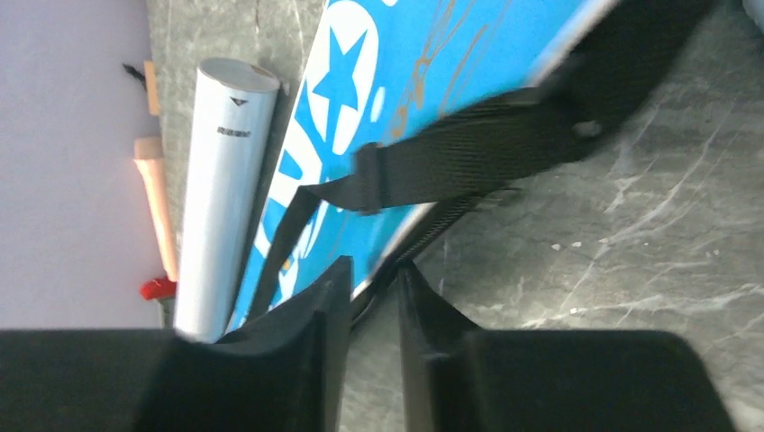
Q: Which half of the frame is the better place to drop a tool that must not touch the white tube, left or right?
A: Right.
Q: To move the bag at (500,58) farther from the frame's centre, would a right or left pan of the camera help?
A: Left.
